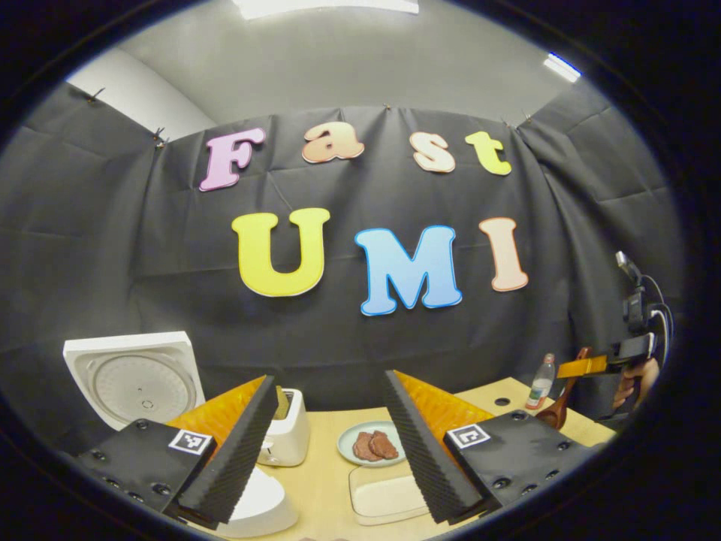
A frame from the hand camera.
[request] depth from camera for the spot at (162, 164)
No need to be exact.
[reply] 77 cm
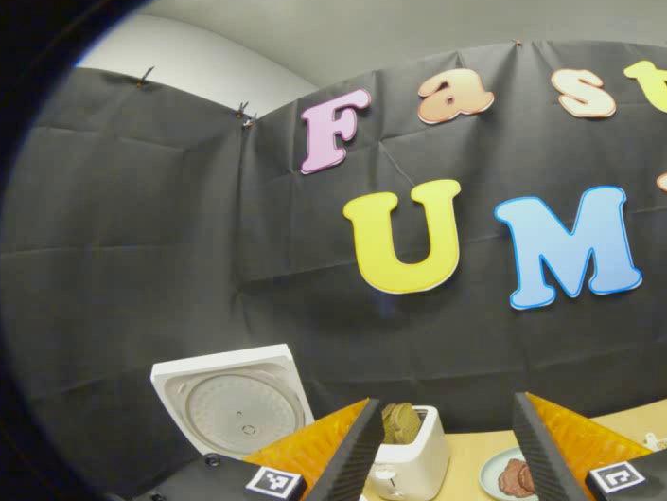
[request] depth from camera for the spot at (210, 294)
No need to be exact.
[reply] 103 cm
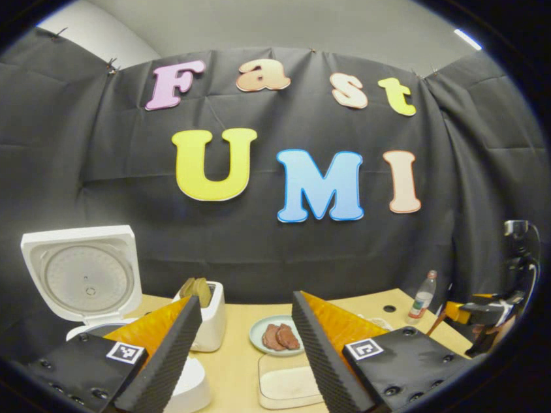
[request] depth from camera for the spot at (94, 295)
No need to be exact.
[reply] 29 cm
